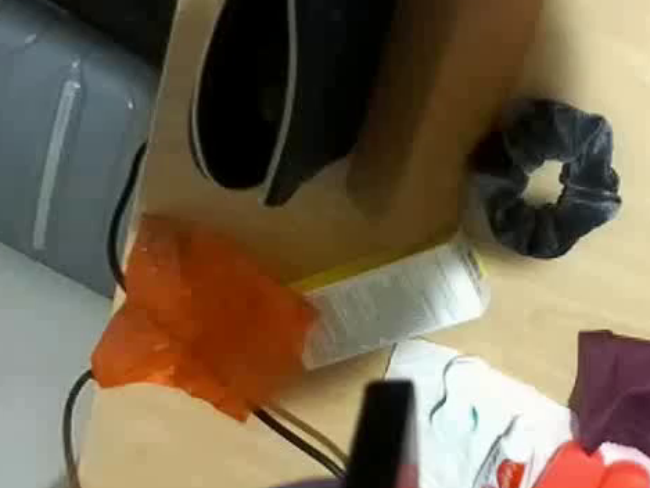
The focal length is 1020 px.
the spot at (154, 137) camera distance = 68.6 centimeters
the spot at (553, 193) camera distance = 60.2 centimeters
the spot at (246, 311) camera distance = 66.0 centimeters
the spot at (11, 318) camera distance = 142.8 centimeters
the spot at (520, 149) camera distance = 57.7 centimeters
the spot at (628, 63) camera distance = 56.1 centimeters
